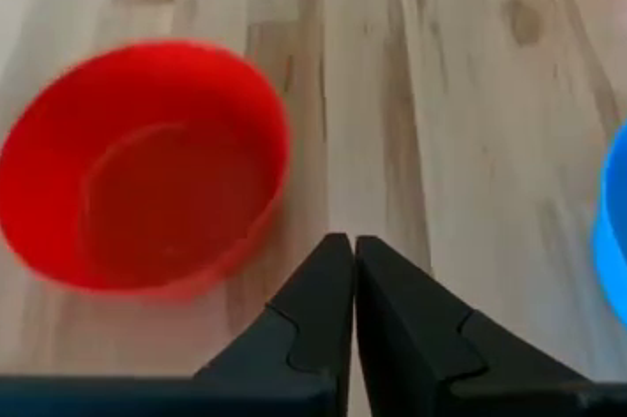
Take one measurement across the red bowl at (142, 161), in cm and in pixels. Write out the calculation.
True span ≈ 11.1 cm
Opposite edges: (141, 43), (141, 294)
Apparent span = 294 − 43 = 251 px
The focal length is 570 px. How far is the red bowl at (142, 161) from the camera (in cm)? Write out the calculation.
Depth = focal length × true span ÷ apparent span = 570 × 11.1 ÷ 251 = 25.2 cm
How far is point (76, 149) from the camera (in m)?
0.266
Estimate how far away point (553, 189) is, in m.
0.257
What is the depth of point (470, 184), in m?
0.262
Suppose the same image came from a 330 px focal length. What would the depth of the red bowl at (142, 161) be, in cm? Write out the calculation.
Depth = focal length × true span ÷ apparent span = 330 × 11.1 ÷ 251 = 14.6 cm
